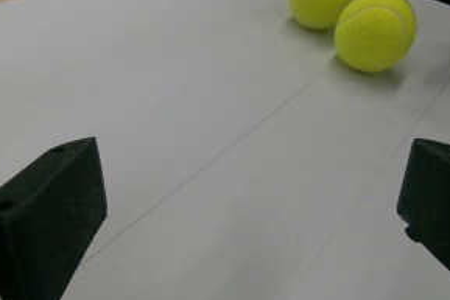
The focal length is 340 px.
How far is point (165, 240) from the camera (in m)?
0.19
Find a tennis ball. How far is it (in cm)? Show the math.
Position in the image: (376, 28)
Edge pixels: (335, 34), (414, 34)
Size in the image = 414 - 335 = 79 px
True size ~ 6.3 cm
Depth = focal length * true size / size in the image = 340 * 6.3 / 79 = 27.1 cm
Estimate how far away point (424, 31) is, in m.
0.38
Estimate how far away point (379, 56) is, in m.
0.28
